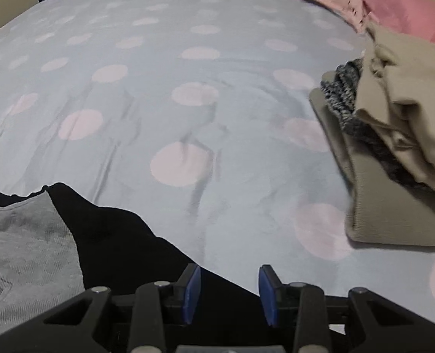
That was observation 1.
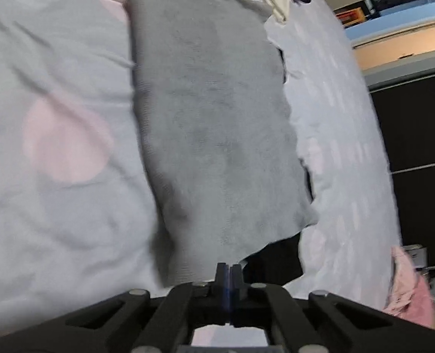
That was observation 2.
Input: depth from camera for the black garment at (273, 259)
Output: 307mm.
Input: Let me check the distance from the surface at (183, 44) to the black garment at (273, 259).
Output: 257mm.
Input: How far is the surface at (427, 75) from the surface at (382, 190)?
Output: 1664mm.
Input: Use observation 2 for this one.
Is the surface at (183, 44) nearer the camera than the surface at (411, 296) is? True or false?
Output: True.
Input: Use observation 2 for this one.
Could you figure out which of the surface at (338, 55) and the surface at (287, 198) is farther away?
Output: The surface at (338, 55).
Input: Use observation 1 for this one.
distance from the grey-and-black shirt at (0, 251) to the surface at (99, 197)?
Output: 137mm.
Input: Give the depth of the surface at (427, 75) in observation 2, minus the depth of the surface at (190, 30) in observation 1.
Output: 1261mm.
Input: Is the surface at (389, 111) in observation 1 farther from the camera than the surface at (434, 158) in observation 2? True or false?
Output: False.
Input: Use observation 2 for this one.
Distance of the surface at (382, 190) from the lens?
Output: 1098mm.
